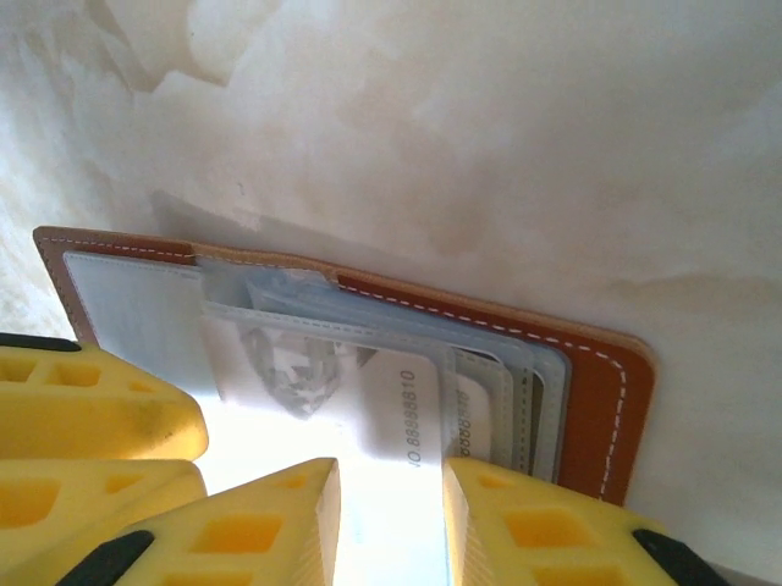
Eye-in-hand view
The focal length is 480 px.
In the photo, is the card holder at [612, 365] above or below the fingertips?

Above.

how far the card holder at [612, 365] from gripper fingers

Roughly 0.047 metres.

